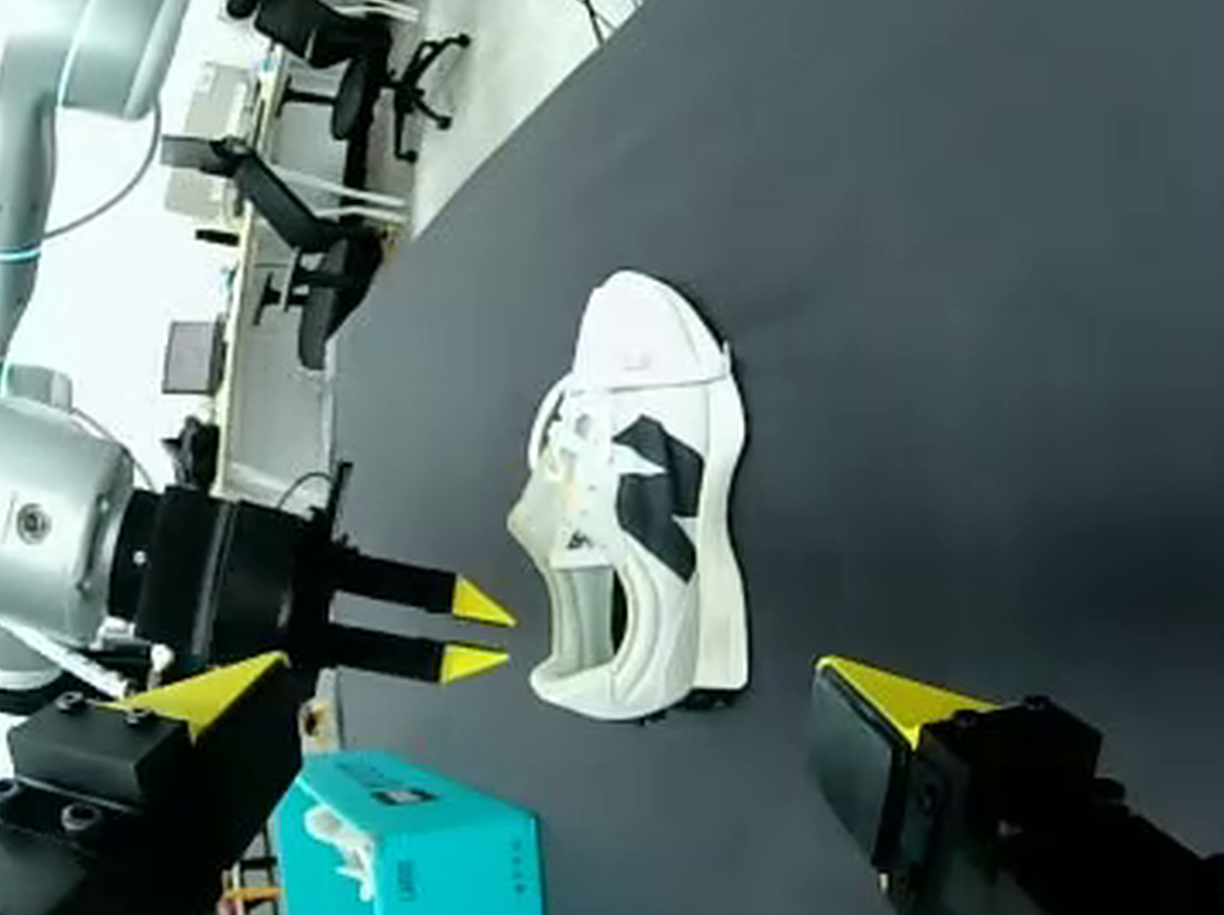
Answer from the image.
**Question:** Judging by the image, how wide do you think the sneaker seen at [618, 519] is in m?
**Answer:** Somewhere near 0.124 m.

